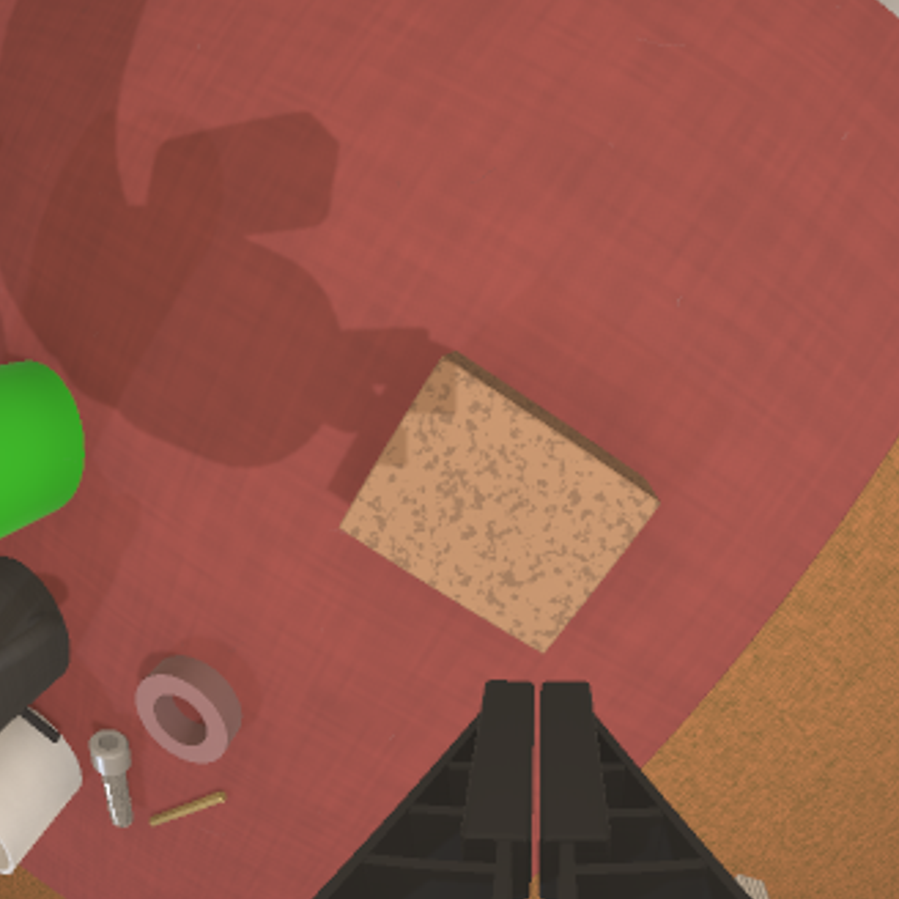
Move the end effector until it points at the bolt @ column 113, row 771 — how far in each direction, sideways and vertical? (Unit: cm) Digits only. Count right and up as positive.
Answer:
-24.2, -15.7
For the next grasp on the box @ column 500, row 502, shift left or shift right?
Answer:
left
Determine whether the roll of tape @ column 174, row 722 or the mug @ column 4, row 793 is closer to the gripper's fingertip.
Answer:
roll of tape
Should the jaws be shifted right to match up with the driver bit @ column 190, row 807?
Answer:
No.
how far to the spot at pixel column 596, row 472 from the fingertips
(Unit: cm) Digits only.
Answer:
11.9
